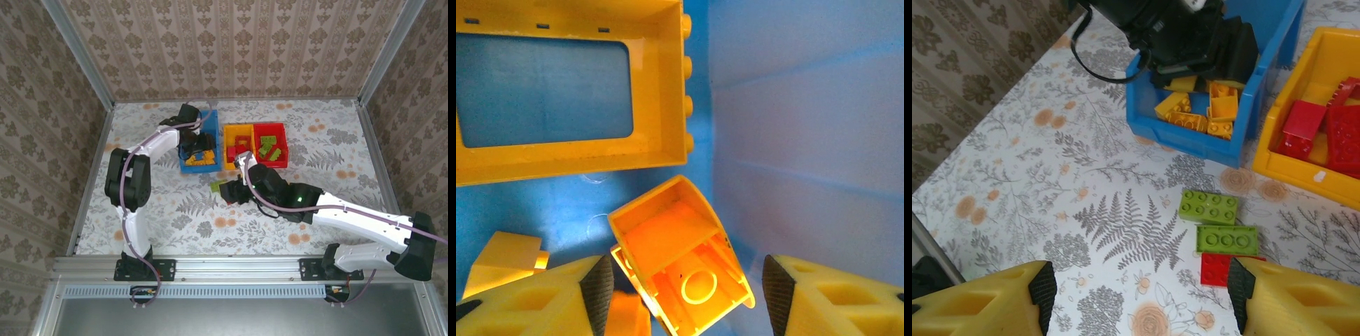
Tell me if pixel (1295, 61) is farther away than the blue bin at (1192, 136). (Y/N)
Y
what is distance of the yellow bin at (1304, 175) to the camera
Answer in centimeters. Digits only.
27.9
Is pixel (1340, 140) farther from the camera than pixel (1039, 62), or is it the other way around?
pixel (1039, 62)
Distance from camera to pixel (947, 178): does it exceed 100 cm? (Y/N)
N
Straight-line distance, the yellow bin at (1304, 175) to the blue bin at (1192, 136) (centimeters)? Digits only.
12.3
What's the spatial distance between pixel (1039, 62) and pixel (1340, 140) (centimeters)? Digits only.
57.5
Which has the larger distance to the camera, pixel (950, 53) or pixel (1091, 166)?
pixel (950, 53)
